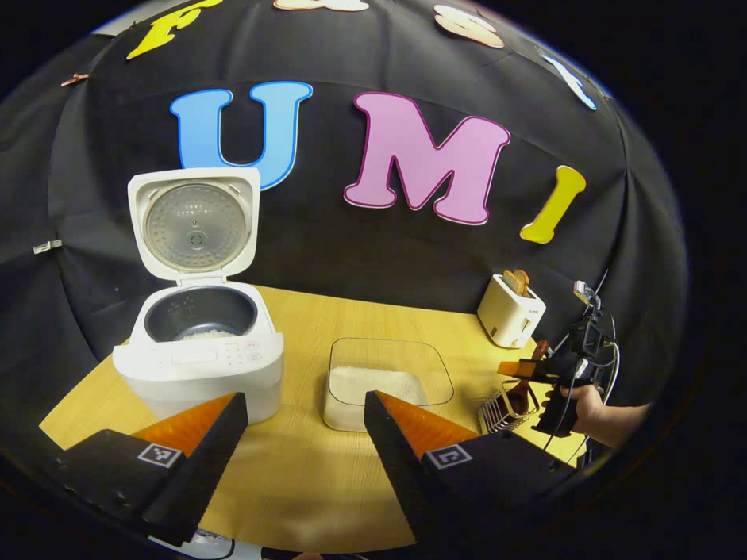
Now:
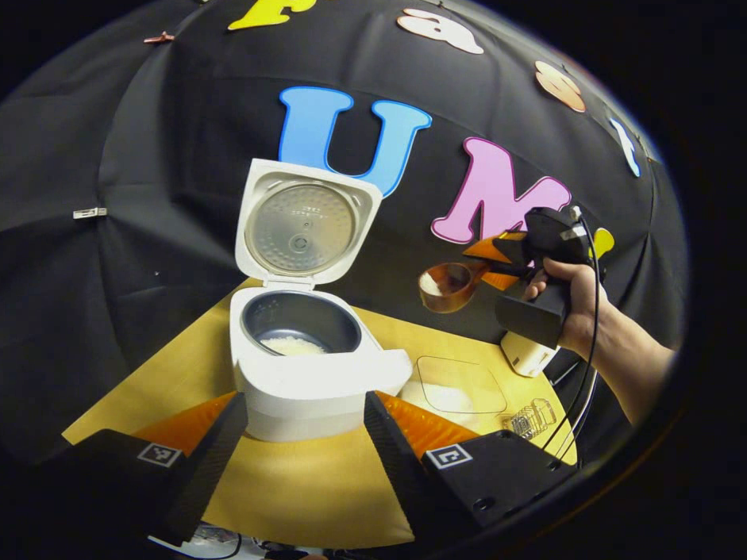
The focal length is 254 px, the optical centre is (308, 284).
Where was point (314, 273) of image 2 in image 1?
[223, 265]
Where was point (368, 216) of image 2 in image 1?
[253, 201]
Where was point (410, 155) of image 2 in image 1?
[299, 129]
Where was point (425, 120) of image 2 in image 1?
[306, 90]
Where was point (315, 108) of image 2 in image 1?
[200, 110]
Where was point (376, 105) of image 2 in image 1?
[254, 91]
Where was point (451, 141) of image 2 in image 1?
[341, 103]
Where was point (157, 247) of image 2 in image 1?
[110, 265]
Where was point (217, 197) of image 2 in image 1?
hidden
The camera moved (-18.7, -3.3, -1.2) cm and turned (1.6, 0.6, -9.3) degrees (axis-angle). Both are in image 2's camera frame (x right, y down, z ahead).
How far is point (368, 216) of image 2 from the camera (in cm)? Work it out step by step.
Match in image 1: (253, 201)
Lens distortion: too large to triangulate
Depth by eye: about 44.4 cm
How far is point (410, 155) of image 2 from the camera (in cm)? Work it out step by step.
Match in image 1: (299, 129)
Lens distortion: too large to triangulate
Depth by eye: about 45.3 cm
